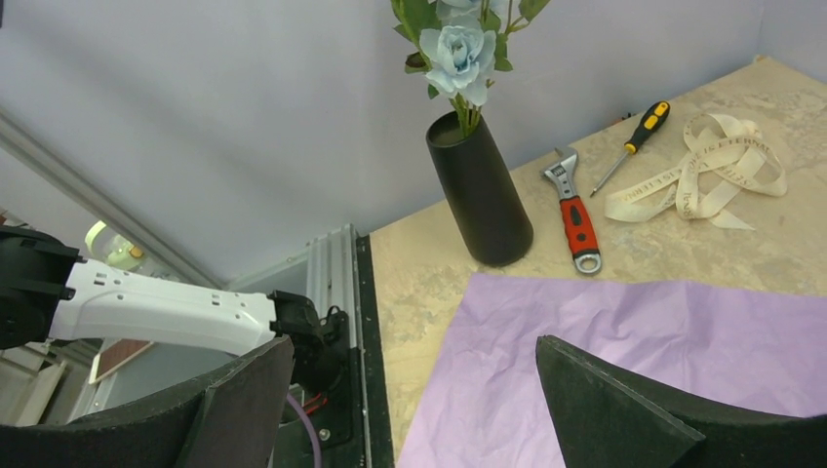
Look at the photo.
Q1. Would you say the bloom at 457,48 is left or right of the gripper?
A1. right

Q2. Does the vase appear on the right-hand side relative to the gripper?
A2. Yes

Q3. Please tell me the depth of the vase as seen from the camera. Answer in centimeters.
A3. 48.8

Q4. The paper at 730,343 - right of the hand or not?
A4. Yes

Q5. how far in front of the tool tip is the bloom at 457,48, along the approach
Answer in centimeters.
A5. 30.8

Q6. How far away along the pointing direction is the paper at 730,343 from the gripper fingertips, in centimeters?
A6. 15.3

